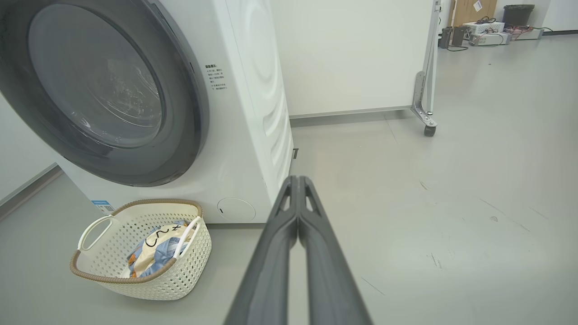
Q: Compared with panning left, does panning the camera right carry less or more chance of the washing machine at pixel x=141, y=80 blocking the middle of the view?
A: less
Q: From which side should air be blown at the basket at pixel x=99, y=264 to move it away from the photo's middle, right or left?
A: right
